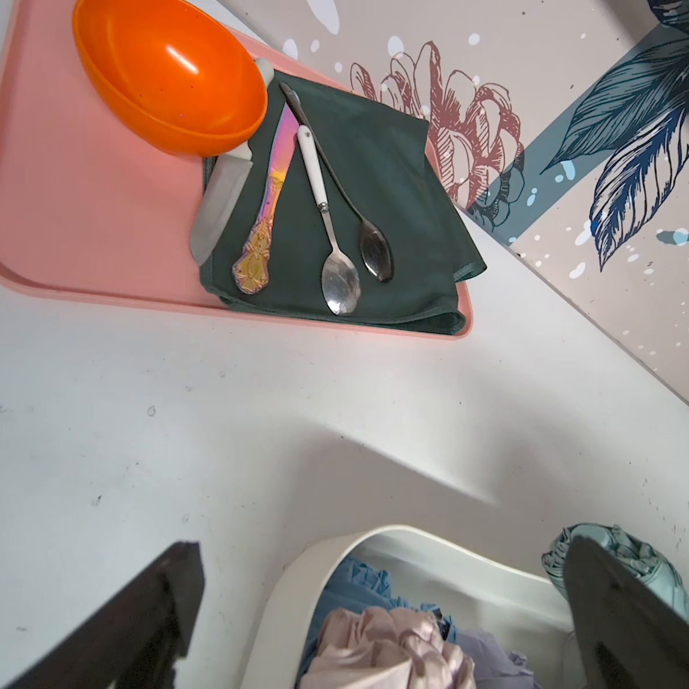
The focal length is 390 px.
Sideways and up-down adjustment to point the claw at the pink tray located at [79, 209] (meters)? left: 0.186 m / up: 0.047 m
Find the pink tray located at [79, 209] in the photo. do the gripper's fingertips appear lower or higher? lower
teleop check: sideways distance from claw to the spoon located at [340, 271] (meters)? left: 0.038 m
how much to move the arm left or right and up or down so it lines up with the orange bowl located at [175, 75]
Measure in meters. left: 0.148 m / up: 0.119 m
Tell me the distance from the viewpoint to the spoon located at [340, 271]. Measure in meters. 0.325 m
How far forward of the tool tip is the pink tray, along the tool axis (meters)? 0.181 m
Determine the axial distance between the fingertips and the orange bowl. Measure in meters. 0.259 m
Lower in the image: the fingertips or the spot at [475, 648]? the spot at [475, 648]
